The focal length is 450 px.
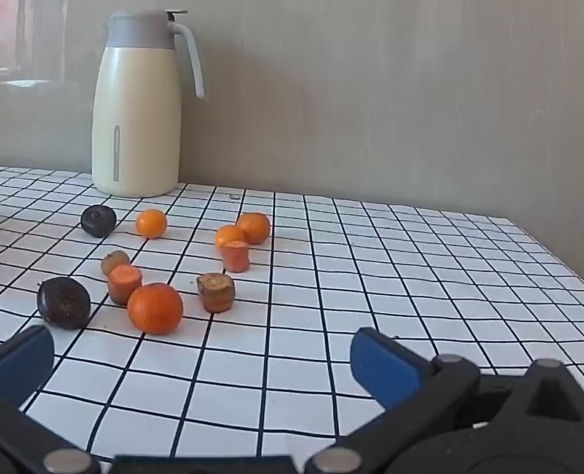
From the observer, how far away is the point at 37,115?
70.3 cm

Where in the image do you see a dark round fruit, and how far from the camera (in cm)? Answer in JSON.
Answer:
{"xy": [65, 303], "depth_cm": 30.9}

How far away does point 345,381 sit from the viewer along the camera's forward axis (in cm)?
31.5

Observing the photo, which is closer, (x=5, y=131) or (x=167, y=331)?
(x=167, y=331)

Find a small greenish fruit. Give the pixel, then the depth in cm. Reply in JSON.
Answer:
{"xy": [114, 261], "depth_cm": 39.6}

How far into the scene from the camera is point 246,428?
258 millimetres

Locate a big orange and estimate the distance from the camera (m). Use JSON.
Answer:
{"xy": [155, 307], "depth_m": 0.324}

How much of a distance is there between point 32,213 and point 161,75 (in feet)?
0.849

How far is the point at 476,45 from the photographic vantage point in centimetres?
68.8

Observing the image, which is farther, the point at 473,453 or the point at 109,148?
the point at 109,148

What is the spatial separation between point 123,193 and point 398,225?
0.398m

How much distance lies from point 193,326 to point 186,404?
0.311ft

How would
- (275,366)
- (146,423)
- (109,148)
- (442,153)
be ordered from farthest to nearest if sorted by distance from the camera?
(442,153) > (109,148) > (275,366) > (146,423)

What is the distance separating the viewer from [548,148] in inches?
29.45

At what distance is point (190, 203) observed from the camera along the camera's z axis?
63.5 cm

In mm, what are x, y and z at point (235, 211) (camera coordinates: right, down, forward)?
(-77, -35, 628)

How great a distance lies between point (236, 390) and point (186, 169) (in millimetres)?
522

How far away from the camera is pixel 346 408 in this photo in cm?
28.7

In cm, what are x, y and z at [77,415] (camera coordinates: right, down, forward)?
(-12.3, 10.9, 23.7)

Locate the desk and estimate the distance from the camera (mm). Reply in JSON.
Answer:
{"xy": [400, 297], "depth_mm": 450}

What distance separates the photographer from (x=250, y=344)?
34.5 cm

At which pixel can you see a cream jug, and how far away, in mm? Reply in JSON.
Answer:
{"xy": [137, 113], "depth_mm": 585}
